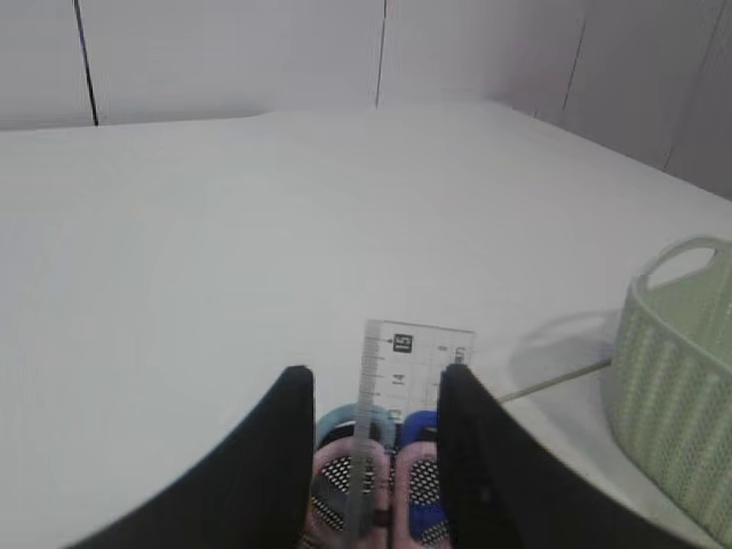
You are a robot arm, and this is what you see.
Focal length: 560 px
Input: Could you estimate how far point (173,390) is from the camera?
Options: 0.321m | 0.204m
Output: 0.321m
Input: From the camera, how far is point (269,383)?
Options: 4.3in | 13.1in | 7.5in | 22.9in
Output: 13.1in
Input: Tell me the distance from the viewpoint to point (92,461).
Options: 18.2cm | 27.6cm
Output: 27.6cm
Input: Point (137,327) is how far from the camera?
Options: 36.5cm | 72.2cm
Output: 36.5cm
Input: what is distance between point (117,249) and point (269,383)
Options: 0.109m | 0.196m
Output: 0.196m
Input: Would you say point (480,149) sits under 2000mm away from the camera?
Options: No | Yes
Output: Yes
